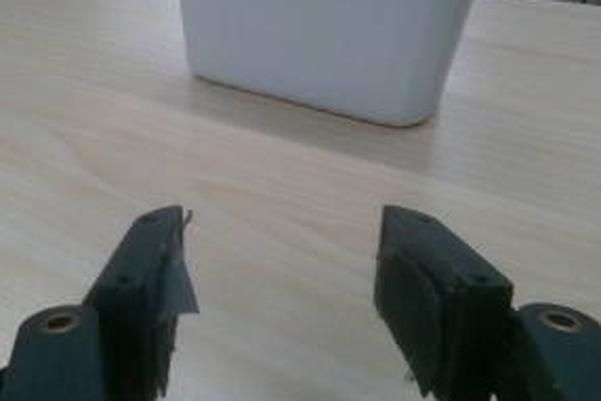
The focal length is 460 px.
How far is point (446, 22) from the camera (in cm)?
19.2
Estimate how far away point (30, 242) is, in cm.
18.0
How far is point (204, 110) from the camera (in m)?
0.249
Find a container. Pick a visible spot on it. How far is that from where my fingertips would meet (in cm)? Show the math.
Where the fingertips would meet: at (277, 236), depth ≈ 11.2 cm
Container: at (326, 34), depth ≈ 21.4 cm
Ahead = object depth - fingertip depth = 21.4 - 11.2 = 10.2 cm
Right of the fingertips ≈ 3.1 cm
Down from the fingertips ≈ -8.9 cm
Total distance = √(ahead² + right² + down²) = √(10.2² + 3.1² + (-8.9)²) = 13.9 cm
